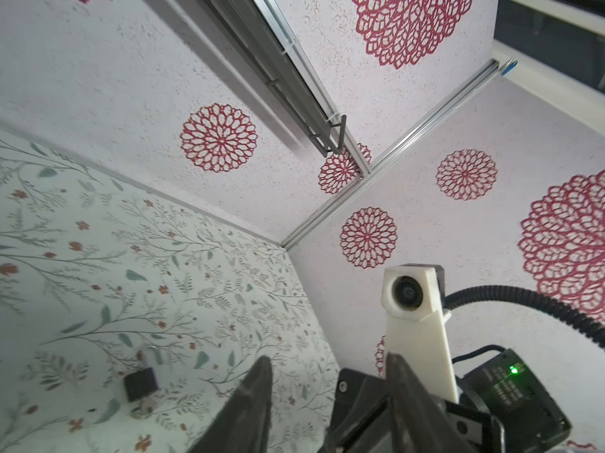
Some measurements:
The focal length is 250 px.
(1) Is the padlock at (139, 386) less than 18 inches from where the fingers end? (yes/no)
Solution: yes
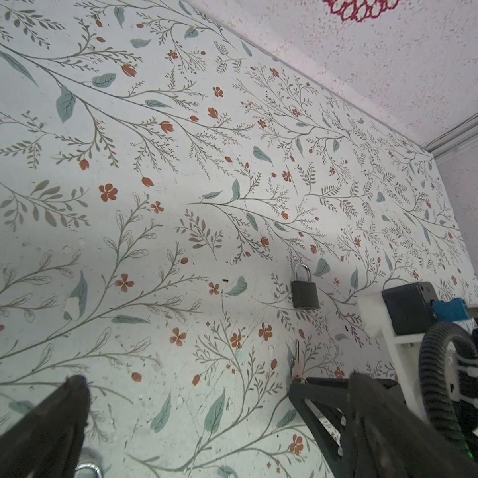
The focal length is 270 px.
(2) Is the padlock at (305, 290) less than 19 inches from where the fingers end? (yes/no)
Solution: yes
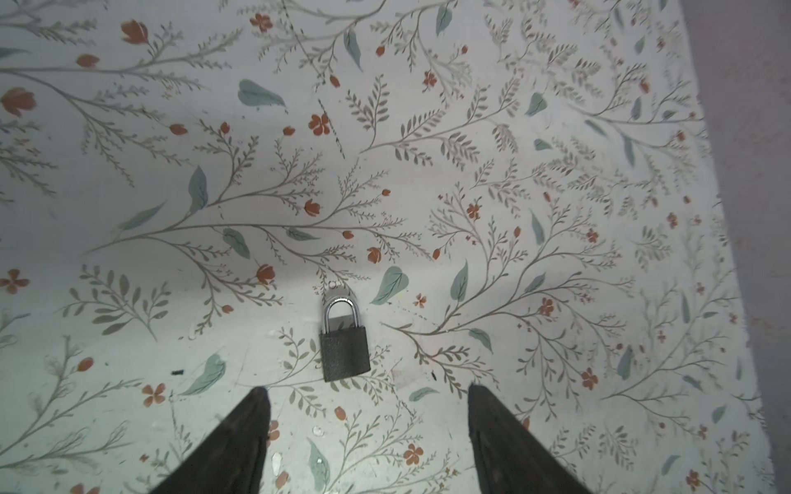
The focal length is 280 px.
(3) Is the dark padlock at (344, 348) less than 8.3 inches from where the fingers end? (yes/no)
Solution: yes
